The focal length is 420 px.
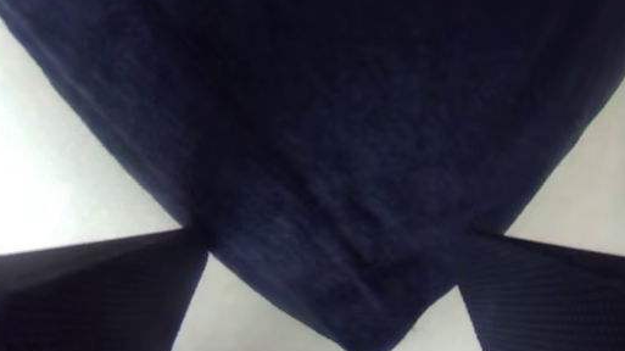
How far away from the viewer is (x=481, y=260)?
0.308ft

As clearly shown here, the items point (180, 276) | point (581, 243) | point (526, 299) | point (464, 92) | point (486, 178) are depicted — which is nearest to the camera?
point (526, 299)

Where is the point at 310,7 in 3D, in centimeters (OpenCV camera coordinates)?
(-0.1, -4.3, 10.3)

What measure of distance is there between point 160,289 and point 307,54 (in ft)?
0.228

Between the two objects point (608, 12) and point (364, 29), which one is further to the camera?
point (608, 12)

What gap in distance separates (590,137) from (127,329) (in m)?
0.200

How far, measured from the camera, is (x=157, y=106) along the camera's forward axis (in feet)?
0.324

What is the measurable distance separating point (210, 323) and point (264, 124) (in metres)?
0.072

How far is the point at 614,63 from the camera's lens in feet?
0.510

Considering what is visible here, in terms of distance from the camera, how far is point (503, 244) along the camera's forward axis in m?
0.083

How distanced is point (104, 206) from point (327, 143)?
66 mm

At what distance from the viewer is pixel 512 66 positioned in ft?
0.433

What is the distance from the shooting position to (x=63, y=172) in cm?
9.7

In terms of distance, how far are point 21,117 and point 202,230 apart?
60 millimetres

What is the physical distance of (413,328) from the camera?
0.584ft

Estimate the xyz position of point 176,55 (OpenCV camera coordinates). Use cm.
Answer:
(-3.3, -2.9, 9.5)

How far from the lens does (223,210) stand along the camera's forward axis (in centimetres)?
11.8

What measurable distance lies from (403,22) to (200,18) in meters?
0.057

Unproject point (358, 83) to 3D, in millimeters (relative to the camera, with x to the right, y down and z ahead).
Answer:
(13, -26, 116)

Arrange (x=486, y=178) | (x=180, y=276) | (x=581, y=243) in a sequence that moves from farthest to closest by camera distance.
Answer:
(x=581, y=243), (x=486, y=178), (x=180, y=276)

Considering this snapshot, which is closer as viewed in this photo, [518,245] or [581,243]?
[518,245]

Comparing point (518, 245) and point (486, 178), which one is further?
point (486, 178)

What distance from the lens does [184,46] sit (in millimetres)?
96
